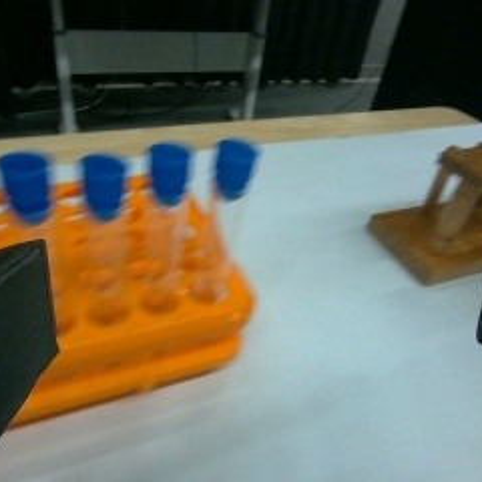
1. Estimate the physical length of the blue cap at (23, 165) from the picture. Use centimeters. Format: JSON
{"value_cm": 2.1}
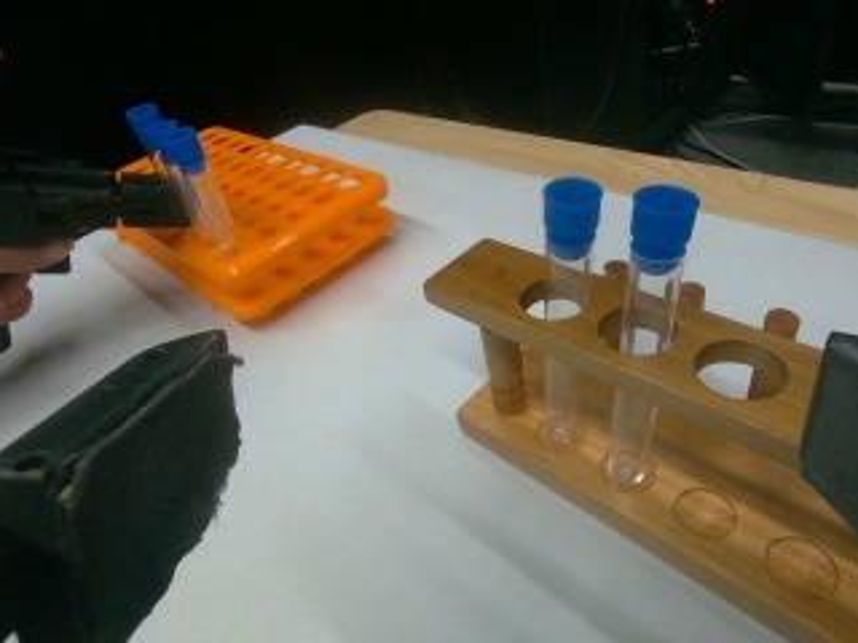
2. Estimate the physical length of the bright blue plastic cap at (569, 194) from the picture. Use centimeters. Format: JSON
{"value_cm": 2.2}
